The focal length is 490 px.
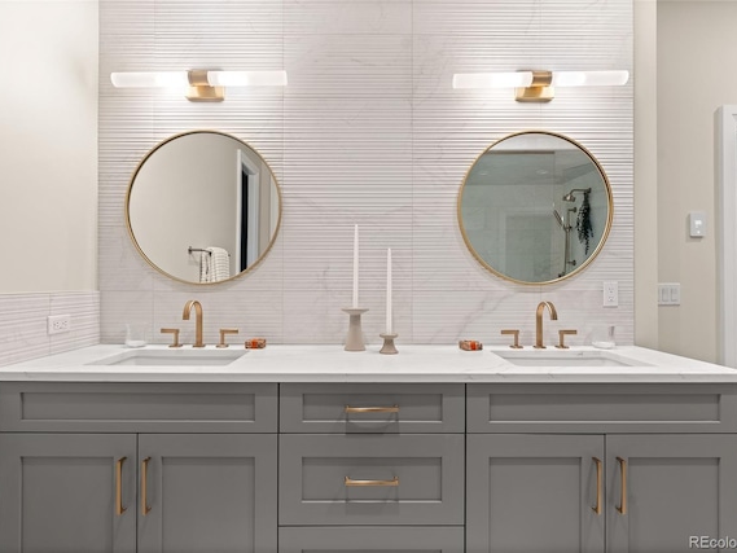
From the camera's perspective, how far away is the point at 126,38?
6.89 ft

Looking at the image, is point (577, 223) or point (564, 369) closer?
point (564, 369)

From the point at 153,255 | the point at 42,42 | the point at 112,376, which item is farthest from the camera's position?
the point at 153,255

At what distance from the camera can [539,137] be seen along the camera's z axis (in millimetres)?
2115

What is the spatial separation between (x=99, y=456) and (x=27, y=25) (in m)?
1.45

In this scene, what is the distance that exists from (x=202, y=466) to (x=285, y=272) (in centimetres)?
88

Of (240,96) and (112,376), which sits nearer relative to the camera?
(112,376)

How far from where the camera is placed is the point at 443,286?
211 cm

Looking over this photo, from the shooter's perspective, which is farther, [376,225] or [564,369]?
[376,225]

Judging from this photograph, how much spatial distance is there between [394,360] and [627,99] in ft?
5.05

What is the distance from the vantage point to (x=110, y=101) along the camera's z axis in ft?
6.85

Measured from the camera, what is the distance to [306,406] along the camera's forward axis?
149 centimetres

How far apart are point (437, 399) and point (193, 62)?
1744 mm

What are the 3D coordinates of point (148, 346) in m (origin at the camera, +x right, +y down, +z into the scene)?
(-0.92, 0.29, 2.02)

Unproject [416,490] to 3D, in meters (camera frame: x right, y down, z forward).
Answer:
(0.15, 0.66, 1.49)

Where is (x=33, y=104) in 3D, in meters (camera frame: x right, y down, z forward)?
(-1.16, -0.60, 1.66)

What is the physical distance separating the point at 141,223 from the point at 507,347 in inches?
64.7

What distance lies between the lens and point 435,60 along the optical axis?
2.12m

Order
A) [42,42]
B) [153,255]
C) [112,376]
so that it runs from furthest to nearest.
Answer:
[153,255], [42,42], [112,376]

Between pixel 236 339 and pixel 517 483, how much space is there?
1.24 m

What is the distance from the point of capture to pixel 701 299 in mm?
2331

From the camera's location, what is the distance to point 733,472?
149 centimetres

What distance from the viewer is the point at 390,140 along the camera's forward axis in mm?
2112
